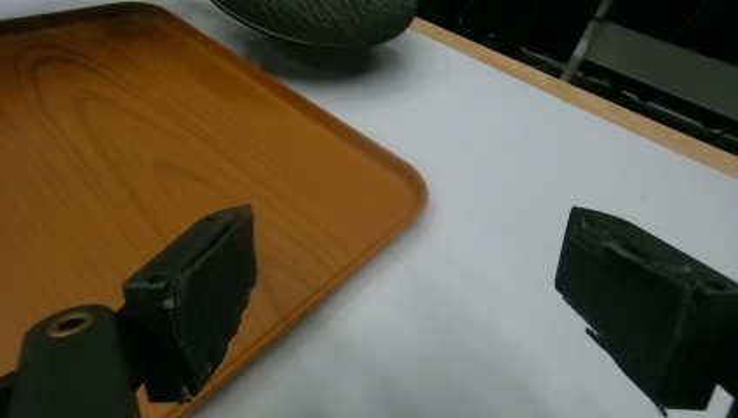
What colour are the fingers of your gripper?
Black or very dark

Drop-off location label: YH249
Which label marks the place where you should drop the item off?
YH249

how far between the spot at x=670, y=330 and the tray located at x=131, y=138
30.3 centimeters

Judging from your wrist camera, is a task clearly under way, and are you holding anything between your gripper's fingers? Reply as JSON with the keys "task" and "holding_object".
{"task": "unclear, the open gripper is over a table with household items", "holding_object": false}

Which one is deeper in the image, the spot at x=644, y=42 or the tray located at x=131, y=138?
The spot at x=644, y=42

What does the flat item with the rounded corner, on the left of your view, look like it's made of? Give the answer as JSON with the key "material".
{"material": "wood or a wood-grain finish"}

